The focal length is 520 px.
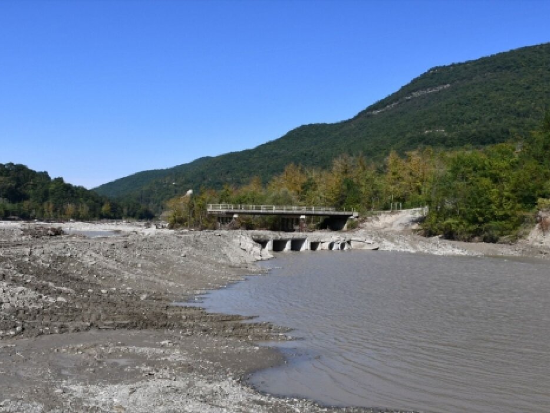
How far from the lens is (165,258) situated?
30205 mm

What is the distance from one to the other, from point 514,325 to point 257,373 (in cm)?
1017

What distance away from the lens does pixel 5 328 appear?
13.0m

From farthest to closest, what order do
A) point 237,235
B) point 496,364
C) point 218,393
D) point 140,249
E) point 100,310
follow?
point 237,235
point 140,249
point 100,310
point 496,364
point 218,393

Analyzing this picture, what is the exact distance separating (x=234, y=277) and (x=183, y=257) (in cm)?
408

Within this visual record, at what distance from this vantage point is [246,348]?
44.8 feet

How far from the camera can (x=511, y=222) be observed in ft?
196

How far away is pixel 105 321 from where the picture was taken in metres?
15.2

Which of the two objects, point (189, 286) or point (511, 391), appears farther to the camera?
point (189, 286)

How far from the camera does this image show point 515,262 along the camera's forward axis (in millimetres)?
41963

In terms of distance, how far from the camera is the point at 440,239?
64583 millimetres

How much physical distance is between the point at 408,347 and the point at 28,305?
11.3m

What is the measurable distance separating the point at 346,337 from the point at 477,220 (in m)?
53.2

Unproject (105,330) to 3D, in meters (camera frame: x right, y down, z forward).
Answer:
(-4.72, 3.44, 14.45)

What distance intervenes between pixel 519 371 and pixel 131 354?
30.0 ft

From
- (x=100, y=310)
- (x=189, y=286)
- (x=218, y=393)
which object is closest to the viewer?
(x=218, y=393)

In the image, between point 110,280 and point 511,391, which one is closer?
point 511,391

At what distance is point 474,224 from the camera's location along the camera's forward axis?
209 ft

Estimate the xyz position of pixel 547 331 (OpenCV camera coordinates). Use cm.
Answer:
(876, 401, 1660)

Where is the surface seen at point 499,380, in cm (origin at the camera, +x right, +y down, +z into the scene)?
(502, 388, 1154)

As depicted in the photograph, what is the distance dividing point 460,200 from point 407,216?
43.4 ft

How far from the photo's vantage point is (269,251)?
5525cm
